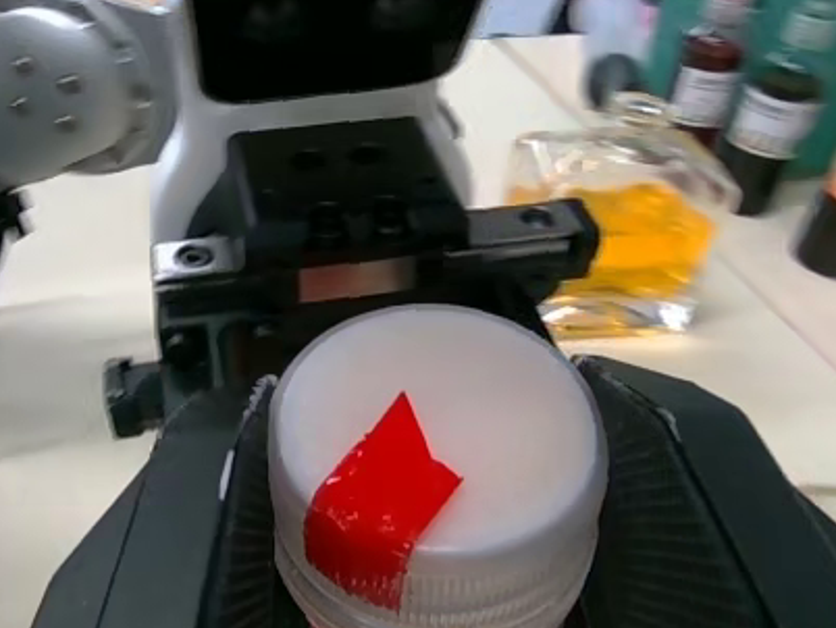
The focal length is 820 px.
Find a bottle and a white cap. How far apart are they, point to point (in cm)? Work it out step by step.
Bottle: pixel (780, 98), depth ≈ 45.2 cm
White cap: pixel (489, 583), depth ≈ 7.4 cm
Offset in the image plane ≈ 27.3 cm
Depth offset = 45.2 - 7.4 = 37.8 cm
Total distance = √(offset in the image plane² + depth offset²) = √(27.3² + 37.8²) = 46.6 cm
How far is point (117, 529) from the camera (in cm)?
6.6
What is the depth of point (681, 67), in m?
0.482
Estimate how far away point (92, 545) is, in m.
0.065
